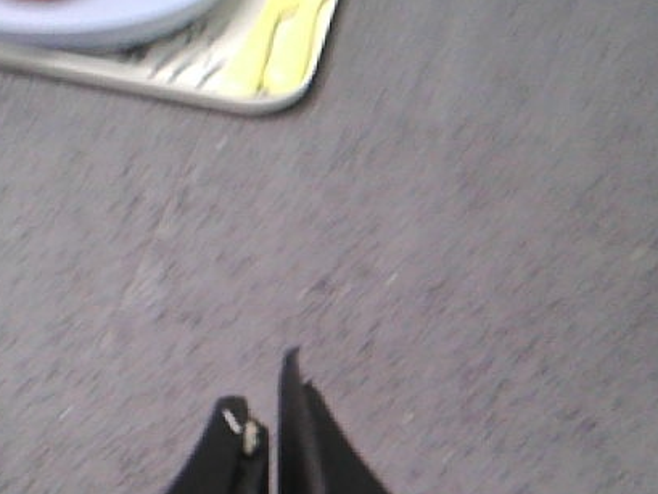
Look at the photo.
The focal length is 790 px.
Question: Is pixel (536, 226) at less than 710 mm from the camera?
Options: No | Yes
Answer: Yes

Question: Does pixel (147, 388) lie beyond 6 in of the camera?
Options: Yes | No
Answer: Yes

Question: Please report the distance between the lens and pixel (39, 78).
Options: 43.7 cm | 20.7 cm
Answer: 43.7 cm

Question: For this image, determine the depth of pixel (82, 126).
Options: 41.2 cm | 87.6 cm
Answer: 41.2 cm

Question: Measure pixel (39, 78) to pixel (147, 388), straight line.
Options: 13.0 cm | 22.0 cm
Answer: 22.0 cm

